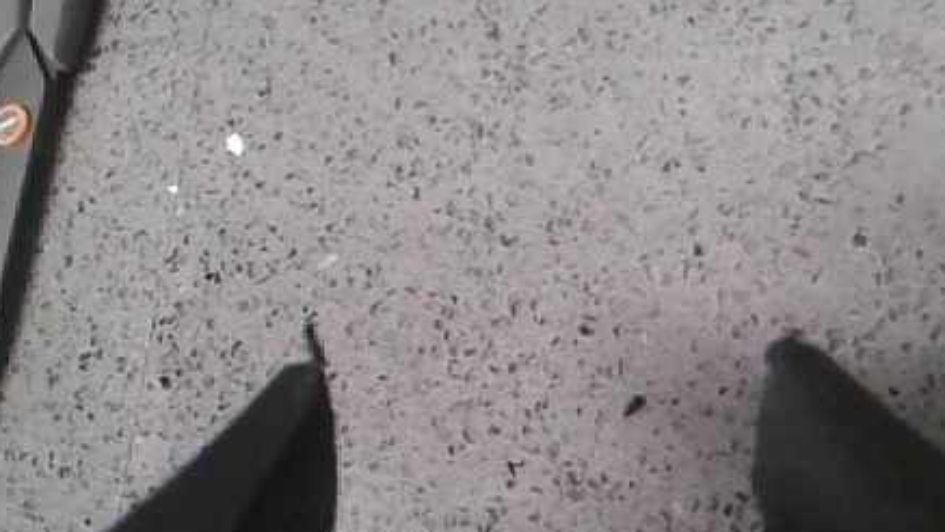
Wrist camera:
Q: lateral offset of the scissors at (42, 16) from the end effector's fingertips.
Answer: Left by 12.8 cm
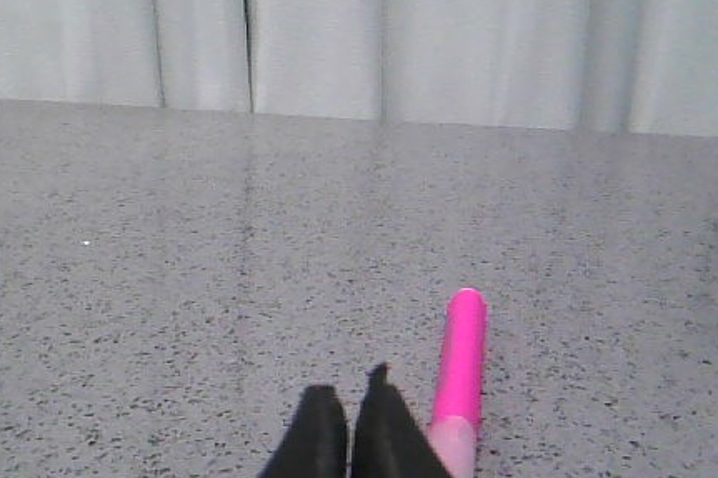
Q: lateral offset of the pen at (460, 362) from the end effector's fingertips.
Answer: Right by 4.2 cm
